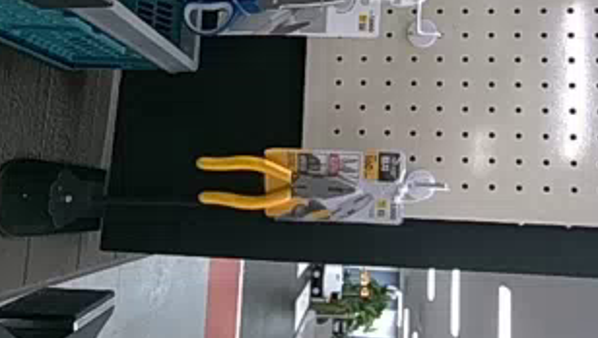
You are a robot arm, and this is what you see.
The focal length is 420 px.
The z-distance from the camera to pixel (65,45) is 422 millimeters.
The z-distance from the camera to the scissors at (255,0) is 425 millimeters.
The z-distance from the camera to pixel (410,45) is 480 millimeters.
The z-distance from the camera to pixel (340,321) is 3095 millimeters.
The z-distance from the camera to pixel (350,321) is 3073 millimeters.
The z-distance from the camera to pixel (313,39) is 497 millimeters.
